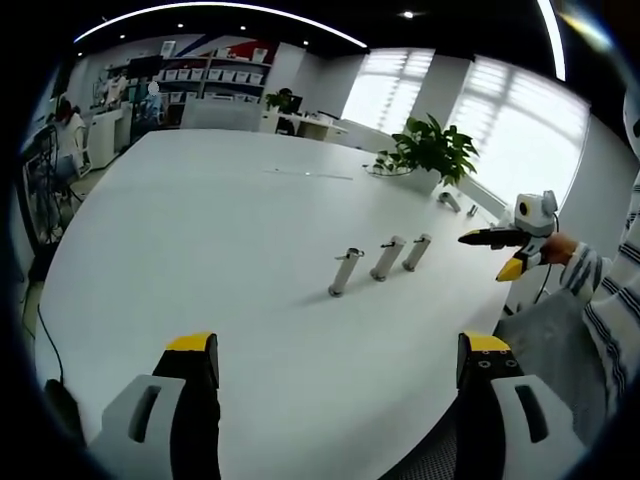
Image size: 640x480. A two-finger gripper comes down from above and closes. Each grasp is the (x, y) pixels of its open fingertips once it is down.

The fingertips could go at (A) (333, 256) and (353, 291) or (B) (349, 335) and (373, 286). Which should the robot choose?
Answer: A

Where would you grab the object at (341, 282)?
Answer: [[337, 262], [348, 283]]

